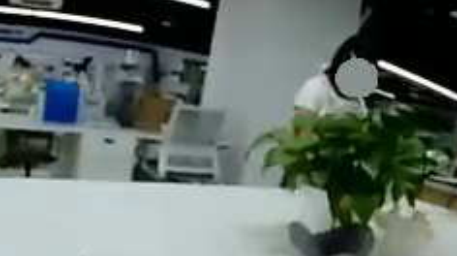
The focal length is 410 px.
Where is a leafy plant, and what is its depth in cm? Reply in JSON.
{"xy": [368, 160], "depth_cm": 74.5}
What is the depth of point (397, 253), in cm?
74.1
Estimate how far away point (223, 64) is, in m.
3.405
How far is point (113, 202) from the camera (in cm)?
96.2
